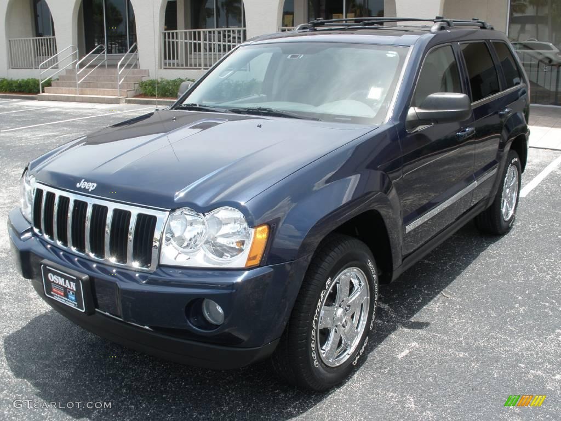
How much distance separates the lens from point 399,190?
3361mm

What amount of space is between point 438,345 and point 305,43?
2.16m

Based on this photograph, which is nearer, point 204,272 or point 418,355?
point 204,272

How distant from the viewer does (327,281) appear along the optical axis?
279 centimetres

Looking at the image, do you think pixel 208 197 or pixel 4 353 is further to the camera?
pixel 4 353

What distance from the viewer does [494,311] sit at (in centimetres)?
392

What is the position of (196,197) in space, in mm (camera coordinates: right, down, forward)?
(-358, -58, 2557)

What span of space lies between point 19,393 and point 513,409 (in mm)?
2435

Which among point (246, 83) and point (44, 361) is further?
point (246, 83)

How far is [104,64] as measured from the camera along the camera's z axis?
21.4 meters

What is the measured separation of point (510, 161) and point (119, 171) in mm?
3715

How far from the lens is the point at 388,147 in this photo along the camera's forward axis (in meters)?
3.28

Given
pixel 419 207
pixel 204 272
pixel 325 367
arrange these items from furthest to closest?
pixel 419 207, pixel 325 367, pixel 204 272

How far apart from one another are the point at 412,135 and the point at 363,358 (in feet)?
4.31

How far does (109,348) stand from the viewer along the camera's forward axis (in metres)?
3.44

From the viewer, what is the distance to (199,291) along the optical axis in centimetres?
243

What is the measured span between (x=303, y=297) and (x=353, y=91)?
5.02 ft

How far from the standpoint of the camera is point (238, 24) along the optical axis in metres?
19.9

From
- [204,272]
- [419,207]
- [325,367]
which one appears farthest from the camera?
[419,207]

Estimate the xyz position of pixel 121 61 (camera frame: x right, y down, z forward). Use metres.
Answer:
(-5.16, -4.84, 19.41)

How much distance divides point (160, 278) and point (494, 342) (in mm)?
2093

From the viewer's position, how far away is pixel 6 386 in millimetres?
3045

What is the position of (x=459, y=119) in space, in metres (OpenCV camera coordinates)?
(1.07, -0.54, 3.54)
